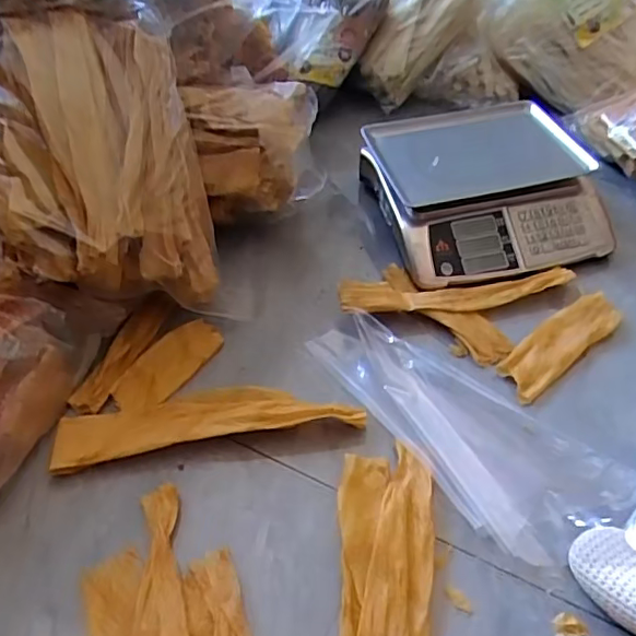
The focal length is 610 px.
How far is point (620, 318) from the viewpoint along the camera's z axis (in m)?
0.859

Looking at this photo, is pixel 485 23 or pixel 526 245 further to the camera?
pixel 485 23

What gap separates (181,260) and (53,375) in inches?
8.64

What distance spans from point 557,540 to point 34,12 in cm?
96.1

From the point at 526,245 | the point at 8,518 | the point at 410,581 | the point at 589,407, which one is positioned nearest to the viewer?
the point at 410,581

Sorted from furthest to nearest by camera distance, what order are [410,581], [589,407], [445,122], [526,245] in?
[445,122], [526,245], [589,407], [410,581]

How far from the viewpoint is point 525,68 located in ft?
4.017

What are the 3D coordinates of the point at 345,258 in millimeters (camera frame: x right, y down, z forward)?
(50, -107, 1090)

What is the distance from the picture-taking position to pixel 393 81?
1.212 metres

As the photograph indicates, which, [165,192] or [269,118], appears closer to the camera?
[165,192]

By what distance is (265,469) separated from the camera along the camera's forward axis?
741mm

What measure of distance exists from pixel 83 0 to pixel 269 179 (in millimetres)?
360

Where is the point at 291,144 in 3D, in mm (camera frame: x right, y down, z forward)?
(-42, -275, 967)

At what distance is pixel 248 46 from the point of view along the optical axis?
1231mm

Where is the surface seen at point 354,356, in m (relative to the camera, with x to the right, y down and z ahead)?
(0.051, 0.054, 0.847)

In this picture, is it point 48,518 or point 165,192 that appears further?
point 165,192

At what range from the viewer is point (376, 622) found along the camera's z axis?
0.598m

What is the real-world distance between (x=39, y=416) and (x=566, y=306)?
2.396 feet

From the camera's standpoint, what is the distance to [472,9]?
1.227m

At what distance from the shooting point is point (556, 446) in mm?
727

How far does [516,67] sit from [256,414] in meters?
0.914

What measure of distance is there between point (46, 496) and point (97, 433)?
91 mm

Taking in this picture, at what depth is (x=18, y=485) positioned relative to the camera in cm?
72.7
